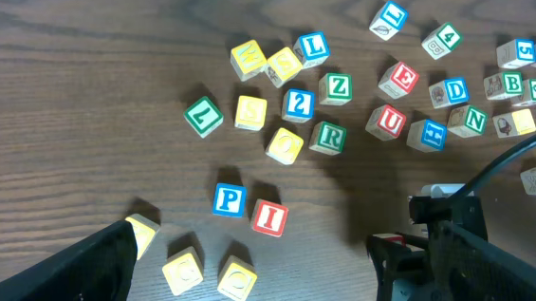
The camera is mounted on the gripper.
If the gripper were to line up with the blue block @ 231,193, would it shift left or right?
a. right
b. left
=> b
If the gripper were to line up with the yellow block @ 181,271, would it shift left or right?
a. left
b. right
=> a
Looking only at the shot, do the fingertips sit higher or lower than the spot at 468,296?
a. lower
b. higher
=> b
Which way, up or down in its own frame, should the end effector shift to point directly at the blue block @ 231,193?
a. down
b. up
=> a
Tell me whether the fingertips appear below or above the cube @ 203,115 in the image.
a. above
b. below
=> b
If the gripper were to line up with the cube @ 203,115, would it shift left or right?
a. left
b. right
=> a
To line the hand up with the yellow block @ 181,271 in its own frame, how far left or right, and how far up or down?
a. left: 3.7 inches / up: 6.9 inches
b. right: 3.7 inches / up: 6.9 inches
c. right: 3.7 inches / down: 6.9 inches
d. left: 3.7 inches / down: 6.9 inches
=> d
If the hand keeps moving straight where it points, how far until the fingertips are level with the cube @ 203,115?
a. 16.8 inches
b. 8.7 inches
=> b
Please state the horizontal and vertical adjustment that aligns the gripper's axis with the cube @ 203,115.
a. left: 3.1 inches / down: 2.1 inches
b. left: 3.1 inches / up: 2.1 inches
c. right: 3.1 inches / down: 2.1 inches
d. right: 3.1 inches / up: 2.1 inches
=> a
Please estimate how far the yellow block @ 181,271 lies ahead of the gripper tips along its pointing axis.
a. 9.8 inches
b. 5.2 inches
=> b
